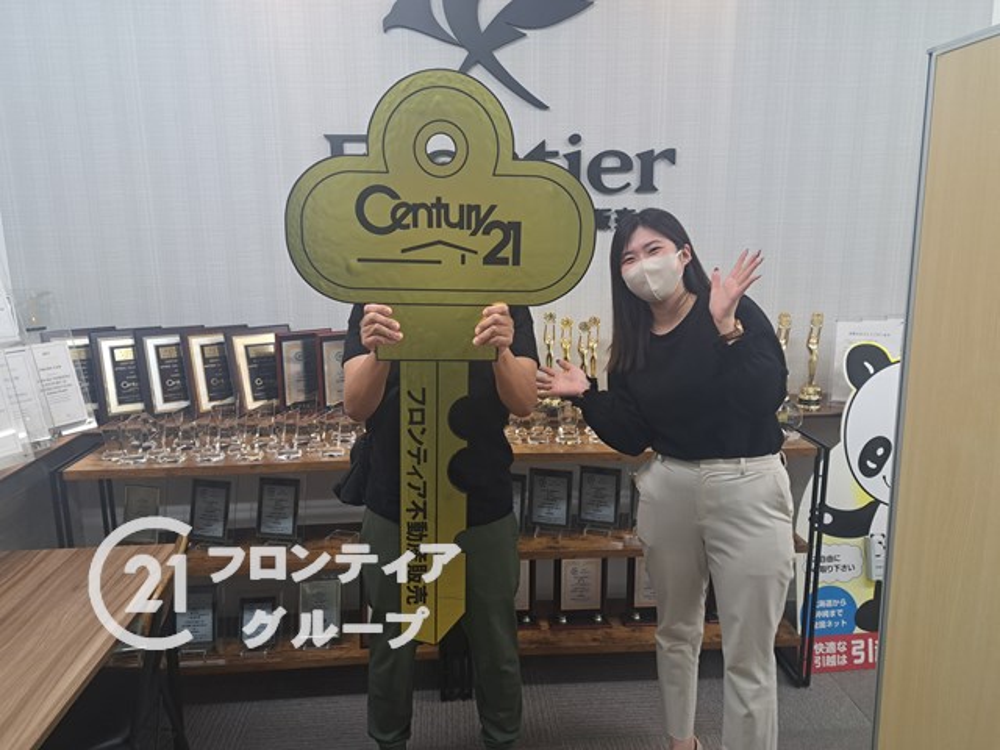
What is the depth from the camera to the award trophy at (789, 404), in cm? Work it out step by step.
Edges: (783, 312), (788, 436)
Actual span across the line of sight ≈ 47.6 cm
Span in the image = √((788 - 783)² + (436 - 312)²) = 124 px
Focal length ≈ 690 px
Distance from the camera = focal length · actual span / span in the image = 690 · 47.6 / 124 = 264.9 cm
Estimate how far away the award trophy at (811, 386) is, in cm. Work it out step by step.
Edges: (812, 313), (811, 410)
Actual span across the line of sight ≈ 37.3 cm
Span in the image = √((812 - 811)² + (410 - 313)²) = 97 px
Distance from the camera = focal length · actual span / span in the image = 690 · 37.3 / 97 = 265.3 cm
